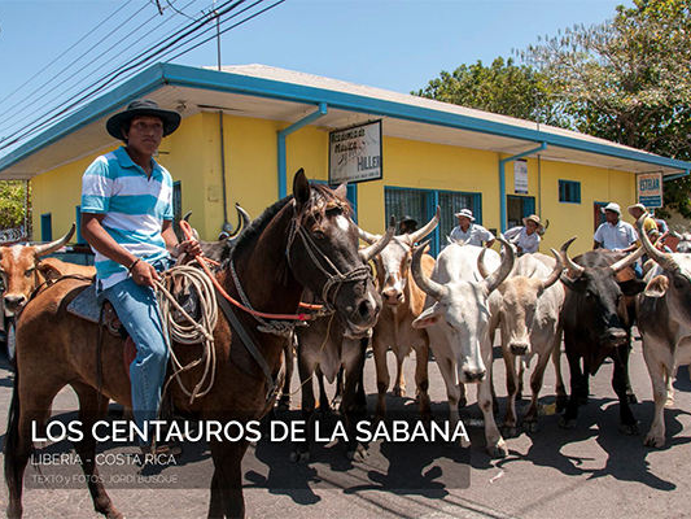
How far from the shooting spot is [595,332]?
5453mm

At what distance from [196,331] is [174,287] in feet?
1.31

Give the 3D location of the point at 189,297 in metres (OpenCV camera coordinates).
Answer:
(-0.92, 0.22, 3.20)

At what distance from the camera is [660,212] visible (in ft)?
78.7

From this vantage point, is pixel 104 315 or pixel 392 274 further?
pixel 392 274

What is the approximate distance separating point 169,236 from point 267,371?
1.35 m

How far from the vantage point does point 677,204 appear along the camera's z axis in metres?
23.7

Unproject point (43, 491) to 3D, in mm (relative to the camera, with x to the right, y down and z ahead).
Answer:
(-2426, 1858, 4357)

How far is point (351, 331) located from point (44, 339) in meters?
2.29

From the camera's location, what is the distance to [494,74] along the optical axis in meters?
35.6

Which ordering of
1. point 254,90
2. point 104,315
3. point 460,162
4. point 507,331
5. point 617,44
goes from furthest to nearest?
point 617,44
point 460,162
point 254,90
point 507,331
point 104,315

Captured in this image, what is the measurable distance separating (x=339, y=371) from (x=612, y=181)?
15757 mm

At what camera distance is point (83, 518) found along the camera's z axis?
3.88 metres

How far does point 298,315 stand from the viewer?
3098mm

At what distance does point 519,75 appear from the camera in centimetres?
3250

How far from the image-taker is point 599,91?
77.6 ft

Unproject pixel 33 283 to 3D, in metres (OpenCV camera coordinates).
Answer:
(-3.85, 0.29, 6.68)

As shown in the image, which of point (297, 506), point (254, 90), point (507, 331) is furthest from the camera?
point (254, 90)

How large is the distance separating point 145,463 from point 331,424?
2027mm

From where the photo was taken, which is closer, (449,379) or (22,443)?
(22,443)

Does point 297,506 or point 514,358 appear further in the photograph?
point 514,358

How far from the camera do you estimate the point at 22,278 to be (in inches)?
258

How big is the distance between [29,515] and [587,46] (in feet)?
89.7
